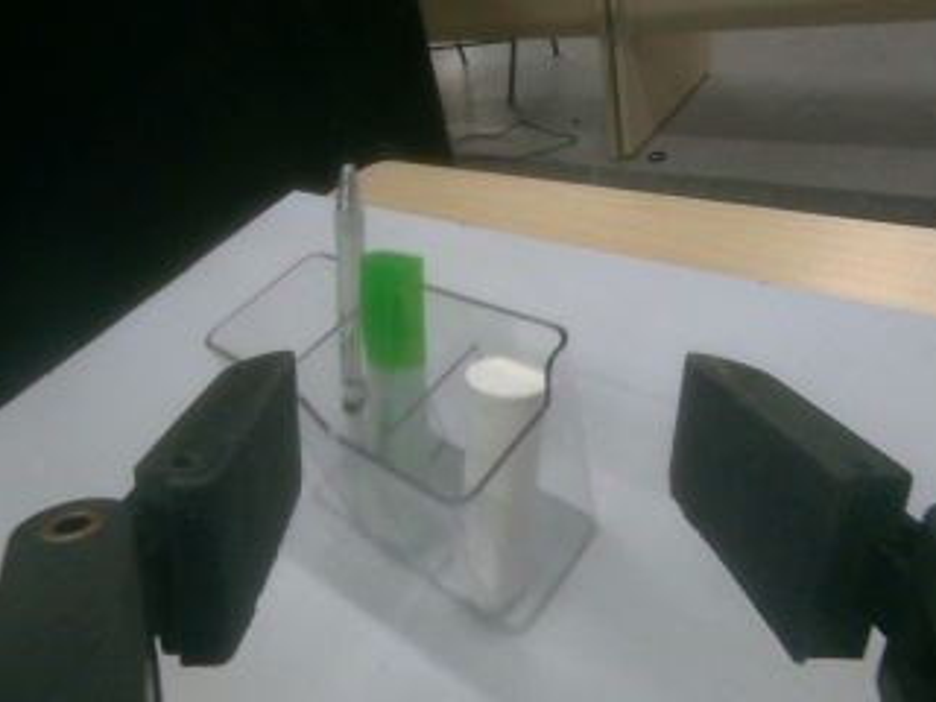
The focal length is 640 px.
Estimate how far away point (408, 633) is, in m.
0.242
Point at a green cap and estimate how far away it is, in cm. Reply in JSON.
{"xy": [393, 293], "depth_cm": 22.2}
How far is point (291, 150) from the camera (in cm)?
124.1
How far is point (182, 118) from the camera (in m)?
1.075
